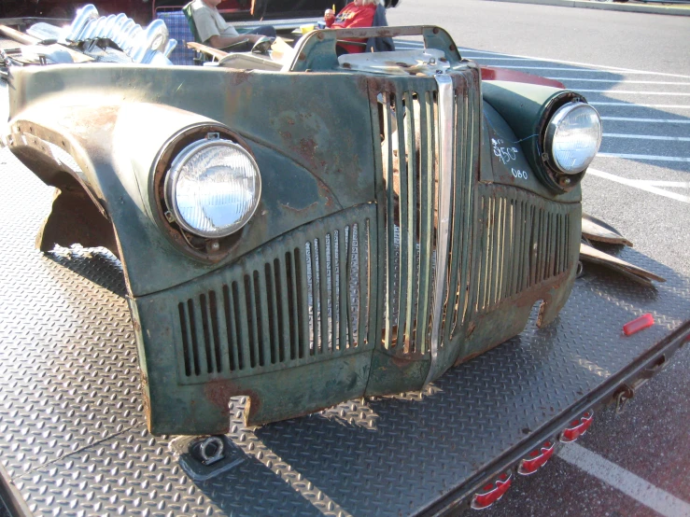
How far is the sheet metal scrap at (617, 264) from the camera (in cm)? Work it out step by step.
Endpoints: (580, 245), (665, 281)
Real span ≈ 40.3 cm
Apparent span = √((665 - 580)² + (281 - 245)²) = 92 px
Focal length ≈ 660 px
Distance = focal length × real span / apparent span = 660 × 40.3 / 92 = 289.1 cm
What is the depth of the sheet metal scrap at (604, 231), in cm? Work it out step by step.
Endpoints: (581, 222), (632, 246)
Real span ≈ 27.8 cm
Apparent span = √((632 - 581)² + (246 - 222)²) = 56 px
Distance = focal length × real span / apparent span = 660 × 27.8 / 56 = 327.6 cm
